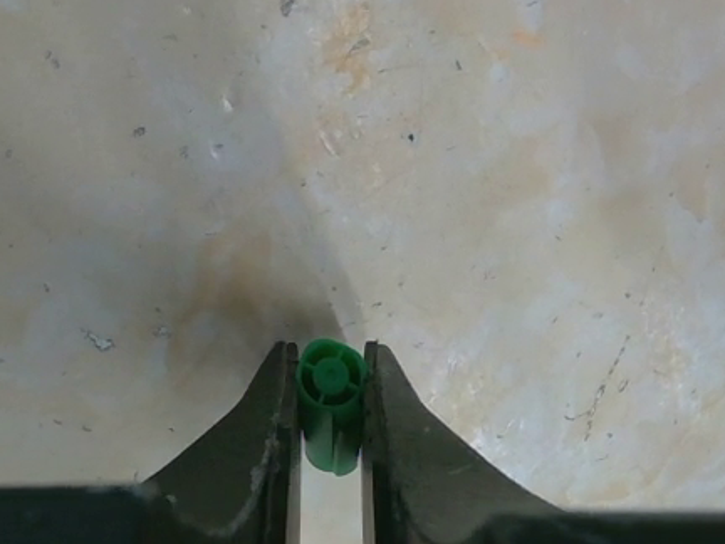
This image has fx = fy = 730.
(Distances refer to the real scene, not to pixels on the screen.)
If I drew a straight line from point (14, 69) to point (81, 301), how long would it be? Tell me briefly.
The Euclidean distance from point (14, 69) to point (81, 301) measures 4.2 cm.

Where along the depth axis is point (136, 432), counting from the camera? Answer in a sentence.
In this image, the depth of point (136, 432) is roughly 14.5 cm.

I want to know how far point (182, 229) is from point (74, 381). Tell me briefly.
As the crow flies, point (182, 229) to point (74, 381) is 3.6 cm.

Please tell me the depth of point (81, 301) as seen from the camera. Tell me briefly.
The z-distance from the camera to point (81, 301) is 13.0 cm.

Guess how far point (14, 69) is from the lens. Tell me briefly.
Point (14, 69) appears at a camera distance of 11.2 cm.

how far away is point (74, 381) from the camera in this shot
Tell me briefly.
Point (74, 381) sits 13.6 cm from the camera.

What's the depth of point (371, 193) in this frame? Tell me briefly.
The distance between the lens and point (371, 193) is 14.7 cm.

